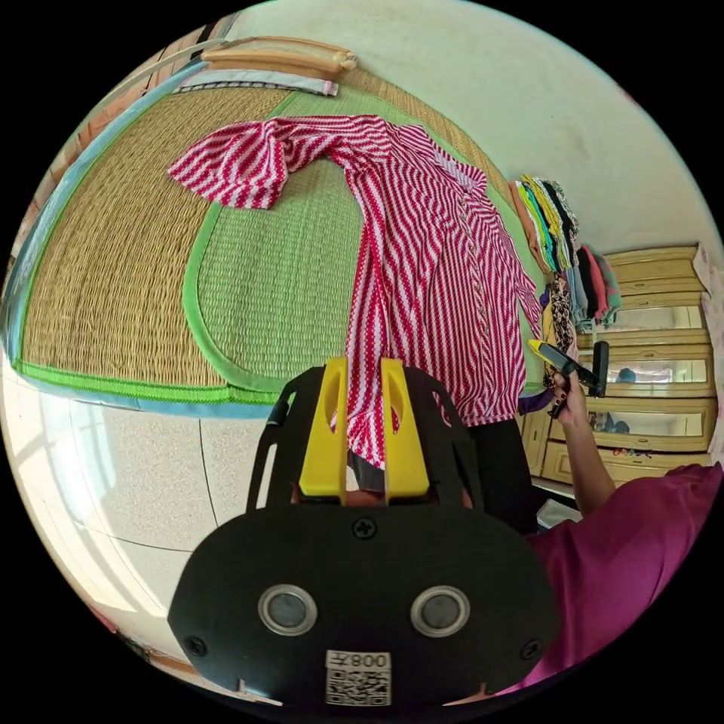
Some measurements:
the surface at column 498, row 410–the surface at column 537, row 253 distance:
77 centimetres
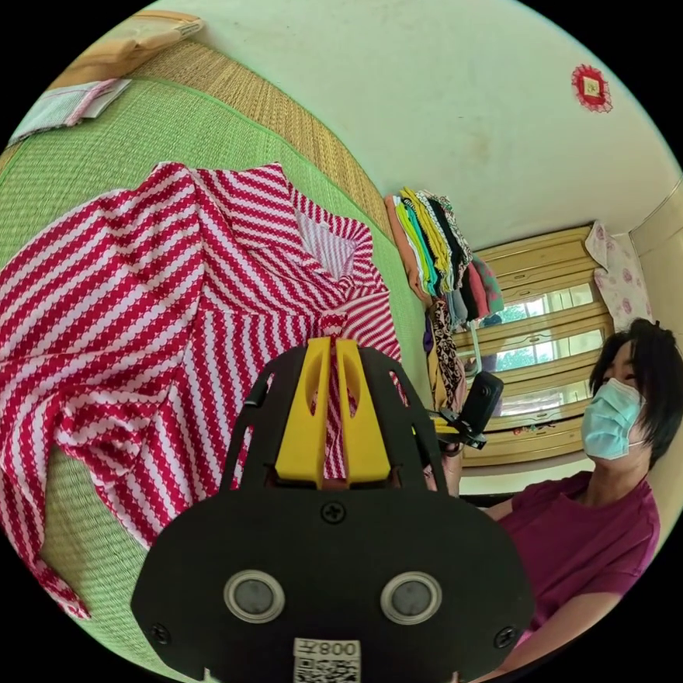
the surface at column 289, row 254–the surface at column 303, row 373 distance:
18 centimetres
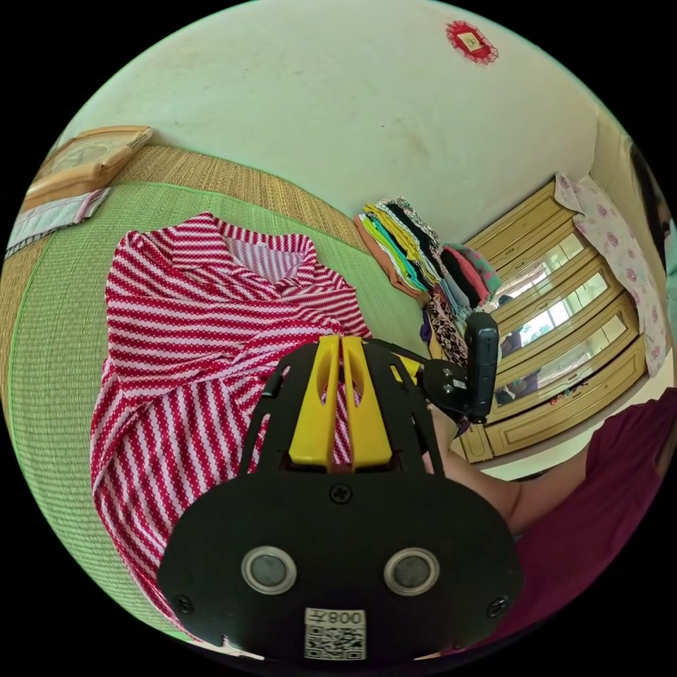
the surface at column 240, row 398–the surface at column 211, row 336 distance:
8 centimetres
